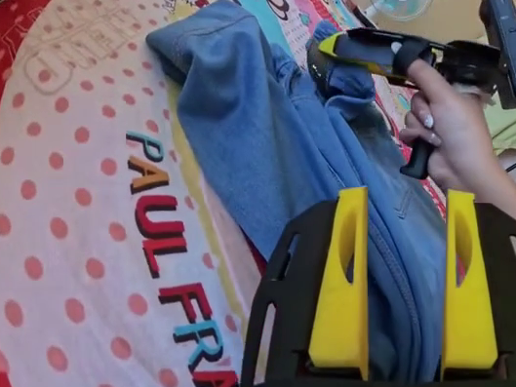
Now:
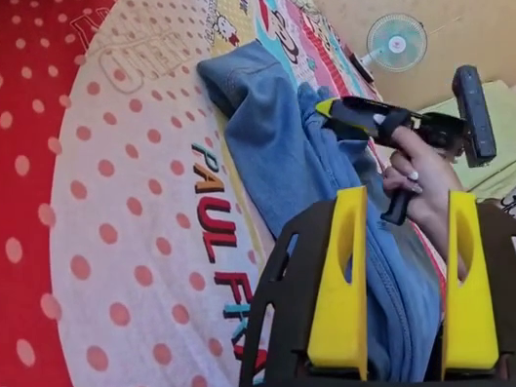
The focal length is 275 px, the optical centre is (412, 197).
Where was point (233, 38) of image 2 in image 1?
[201, 1]
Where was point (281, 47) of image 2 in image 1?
[266, 4]
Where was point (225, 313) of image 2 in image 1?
[176, 337]
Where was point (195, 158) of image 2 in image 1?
[130, 150]
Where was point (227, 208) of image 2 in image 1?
[173, 204]
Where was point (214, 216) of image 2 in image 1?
[155, 219]
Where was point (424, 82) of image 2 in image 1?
[436, 25]
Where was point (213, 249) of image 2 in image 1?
[156, 260]
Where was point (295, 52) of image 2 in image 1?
[284, 8]
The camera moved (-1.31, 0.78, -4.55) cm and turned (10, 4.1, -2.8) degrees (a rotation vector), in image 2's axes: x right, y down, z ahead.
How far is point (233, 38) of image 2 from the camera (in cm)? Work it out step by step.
Match in image 1: (201, 1)
Lens distortion: too large to triangulate
Estimated depth ≈ 25.4 cm
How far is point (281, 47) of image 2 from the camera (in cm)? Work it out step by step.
Match in image 1: (266, 4)
Lens distortion: too large to triangulate
Estimated depth ≈ 44.0 cm
